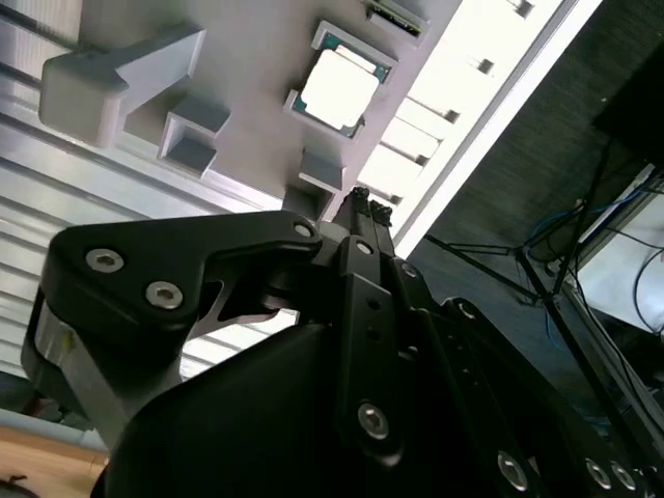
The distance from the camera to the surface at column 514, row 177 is 123.2 centimetres.
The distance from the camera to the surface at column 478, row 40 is 27.6 centimetres.
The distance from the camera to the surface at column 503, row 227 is 133.8 centimetres.
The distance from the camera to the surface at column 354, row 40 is 26.1 centimetres.
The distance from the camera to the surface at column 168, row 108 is 30.3 centimetres.
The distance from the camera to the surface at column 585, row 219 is 111.0 centimetres.
